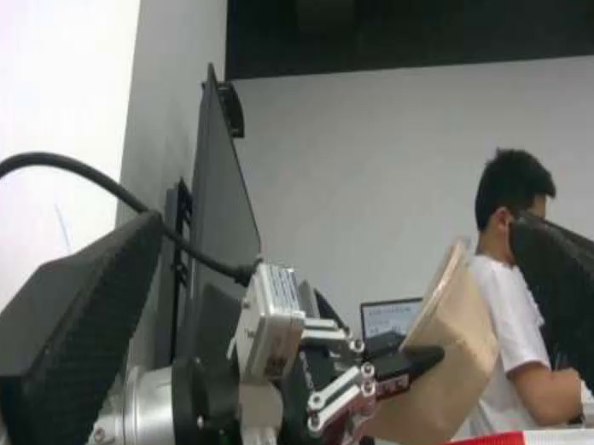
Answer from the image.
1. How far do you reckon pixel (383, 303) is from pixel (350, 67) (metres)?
Approximately 1.45 metres.
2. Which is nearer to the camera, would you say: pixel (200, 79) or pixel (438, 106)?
Pixel (200, 79).
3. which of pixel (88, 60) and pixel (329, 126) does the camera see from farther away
Pixel (329, 126).
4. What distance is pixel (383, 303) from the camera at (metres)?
Approximately 2.84 metres.
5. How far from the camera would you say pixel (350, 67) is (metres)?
Approximately 3.35 metres.
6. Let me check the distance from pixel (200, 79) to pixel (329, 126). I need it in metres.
Approximately 1.72 metres.
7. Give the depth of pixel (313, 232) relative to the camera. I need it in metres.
Approximately 3.09 metres.
